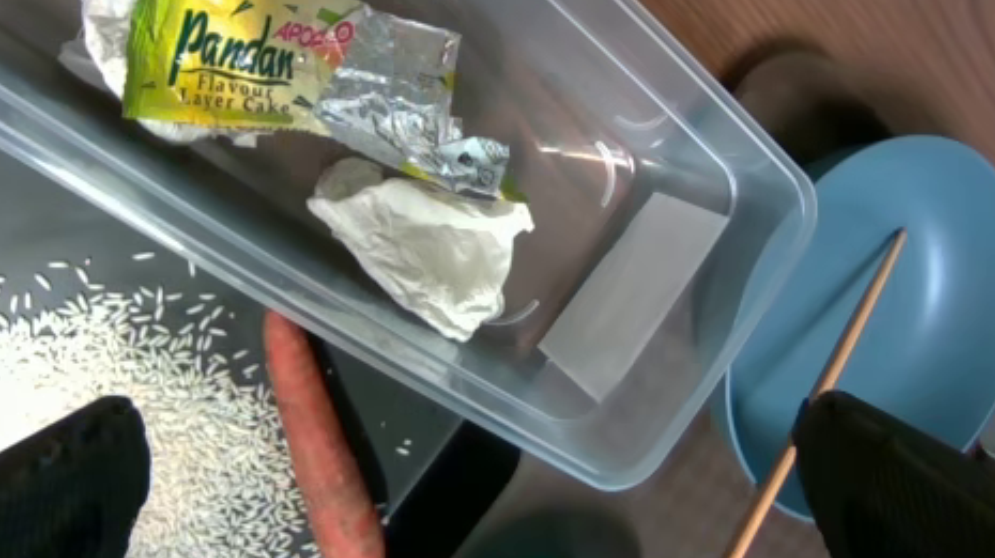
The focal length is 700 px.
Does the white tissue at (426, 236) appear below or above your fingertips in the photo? above
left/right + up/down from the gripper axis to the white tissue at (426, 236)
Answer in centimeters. left 1.5 centimeters, then down 6.0 centimeters
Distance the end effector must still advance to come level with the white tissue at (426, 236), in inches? about 6.2 inches
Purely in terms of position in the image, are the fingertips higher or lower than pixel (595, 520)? higher
